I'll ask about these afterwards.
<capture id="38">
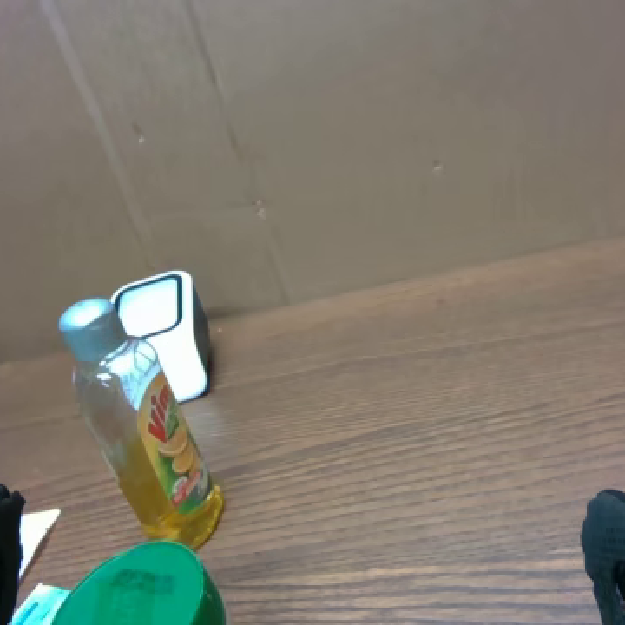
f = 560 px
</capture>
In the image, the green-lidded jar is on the left.
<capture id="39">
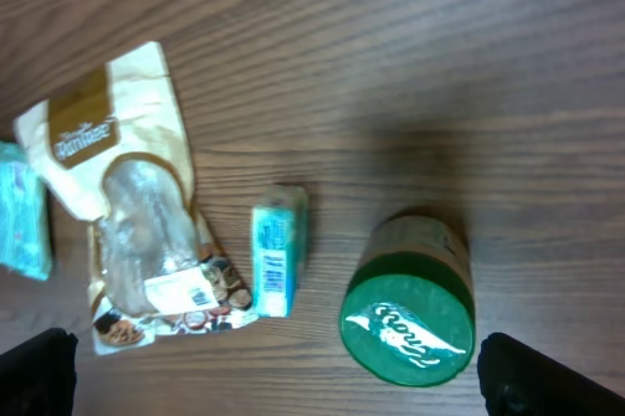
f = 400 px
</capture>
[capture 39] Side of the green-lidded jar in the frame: right.
